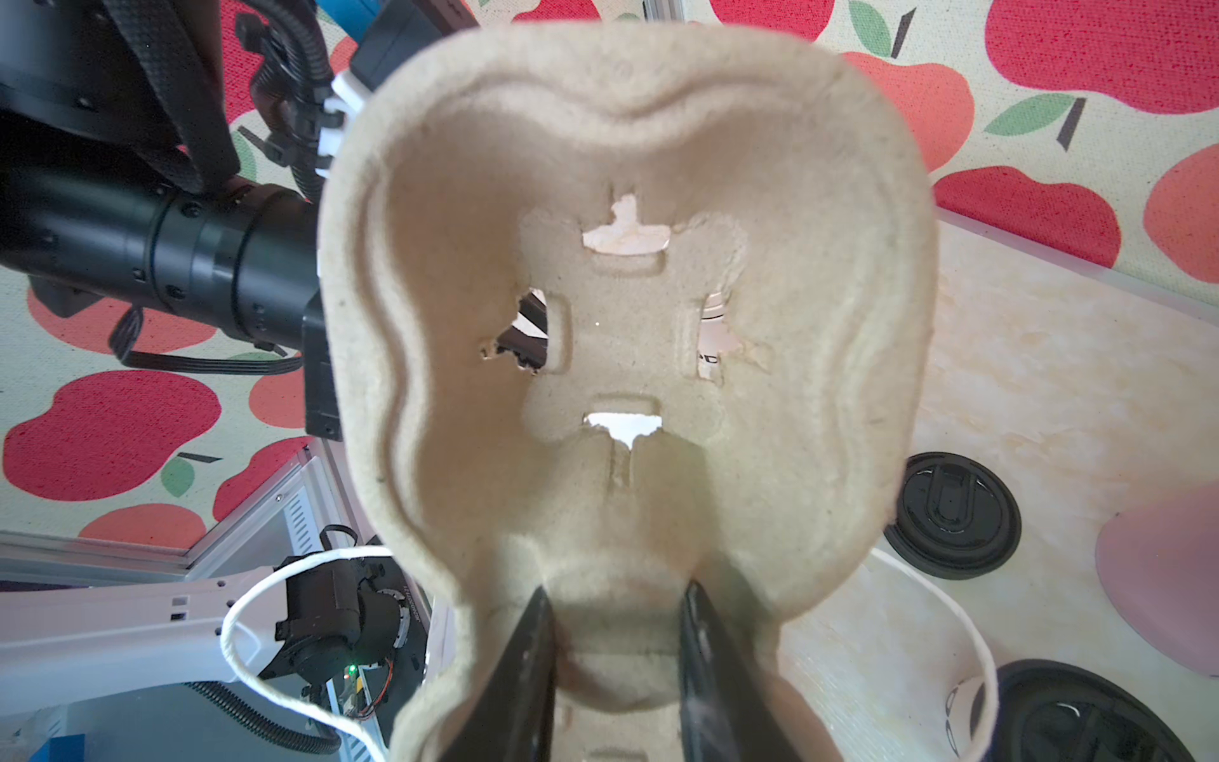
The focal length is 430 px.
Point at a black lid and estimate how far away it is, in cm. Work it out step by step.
Location: (954, 533)
Edge pixels: (938, 577), (975, 462)
Span in pixels = √((975 − 938)² + (577 − 462)²) = 121 px
Real span ≈ 8.8 cm
Depth = focal length × real span / span in pixels = 430 × 8.8 / 121 = 31.3 cm
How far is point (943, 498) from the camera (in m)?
0.336
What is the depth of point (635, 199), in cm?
9.5
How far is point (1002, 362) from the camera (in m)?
0.407
